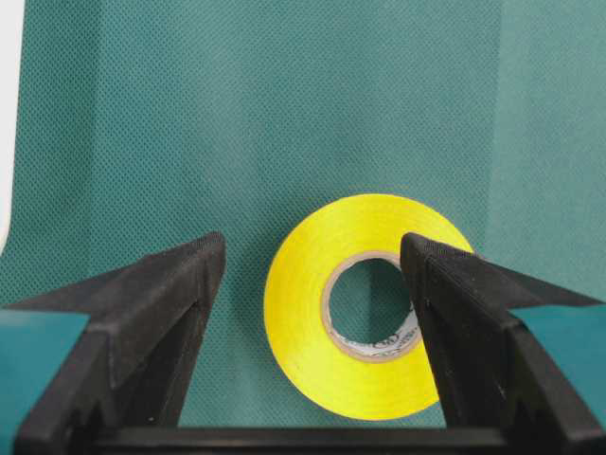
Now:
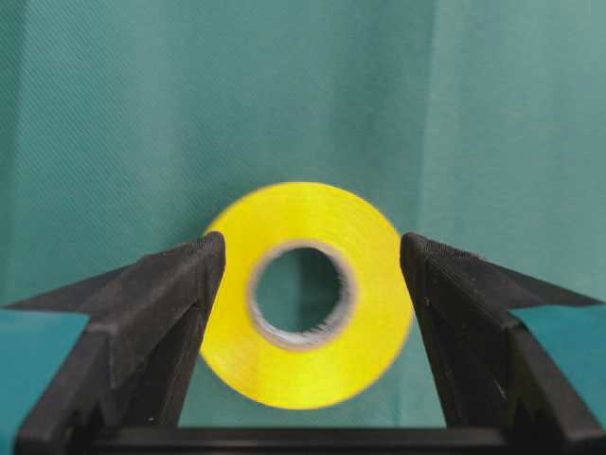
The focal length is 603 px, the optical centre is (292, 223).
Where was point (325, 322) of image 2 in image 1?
[396, 334]
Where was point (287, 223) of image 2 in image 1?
[360, 233]
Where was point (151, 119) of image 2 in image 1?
[223, 131]
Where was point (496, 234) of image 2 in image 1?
[565, 244]
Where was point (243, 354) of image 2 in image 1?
[318, 365]
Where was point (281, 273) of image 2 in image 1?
[351, 283]
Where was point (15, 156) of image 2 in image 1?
[91, 168]
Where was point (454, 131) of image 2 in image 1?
[522, 141]
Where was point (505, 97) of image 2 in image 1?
[572, 107]
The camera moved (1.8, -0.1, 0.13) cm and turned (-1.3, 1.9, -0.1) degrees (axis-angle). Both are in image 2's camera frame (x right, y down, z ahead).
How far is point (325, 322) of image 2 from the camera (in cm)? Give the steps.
Match in image 1: (396, 334)
Lens distortion: small
Corrected for the turn = (396, 334) rotated by (1.3, -1.9, 0.1) degrees = (375, 320)
Shift in x = 375 − 325 = 50 px
Pixels from centre = 375 − 292 = 83 px
Depth = (focal length × move right − pixels from centre × move ahead) / shift = (603 × 1.8 − 83 × 0.13) / 50 = (1085.4 − 10.79) / 50 = 1074.61 / 50 = 21.5 cm
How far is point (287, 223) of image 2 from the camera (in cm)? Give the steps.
Match in image 1: (360, 233)
Lens distortion: small
Corrected for the turn = (360, 233) rotated by (1.3, -1.9, 0.1) degrees = (340, 219)
Shift in x = 340 − 287 = 53 px
Pixels from centre = 340 − 292 = 48 px
Depth = (focal length × move right − pixels from centre × move ahead) / shift = (603 × 1.8 − 48 × 0.13) / 53 = (1085.4 − 6.24) / 53 = 1079.16 / 53 = 20.4 cm
